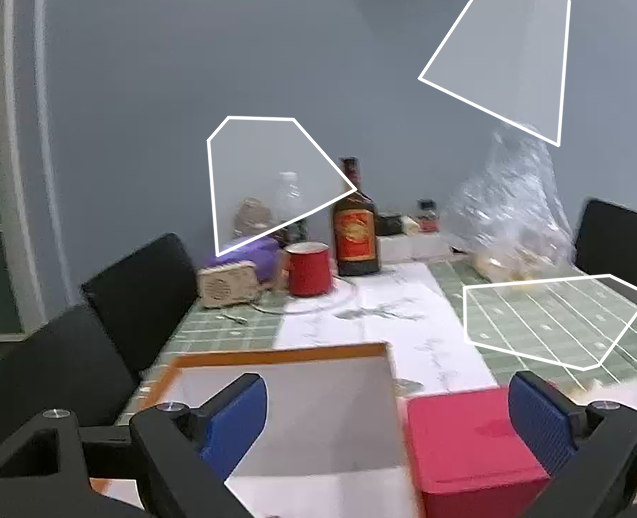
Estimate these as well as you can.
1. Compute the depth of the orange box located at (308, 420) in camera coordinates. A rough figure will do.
Approximately 0.51m
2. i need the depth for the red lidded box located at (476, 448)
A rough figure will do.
Approximately 0.30m
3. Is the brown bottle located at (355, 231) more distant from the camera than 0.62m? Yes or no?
Yes
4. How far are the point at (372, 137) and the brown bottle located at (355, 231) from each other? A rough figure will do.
Approximately 0.28m
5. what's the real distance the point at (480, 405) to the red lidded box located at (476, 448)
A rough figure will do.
Approximately 0.05m
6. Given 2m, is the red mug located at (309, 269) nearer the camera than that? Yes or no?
Yes
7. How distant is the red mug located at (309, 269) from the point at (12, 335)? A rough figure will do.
Approximately 1.16m
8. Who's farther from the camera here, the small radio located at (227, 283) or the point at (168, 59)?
The point at (168, 59)
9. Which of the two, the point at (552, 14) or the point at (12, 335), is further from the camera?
The point at (12, 335)
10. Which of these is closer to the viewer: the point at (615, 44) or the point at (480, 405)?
The point at (480, 405)
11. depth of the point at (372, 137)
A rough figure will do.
Approximately 1.25m
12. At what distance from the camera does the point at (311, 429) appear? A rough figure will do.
Approximately 0.51m
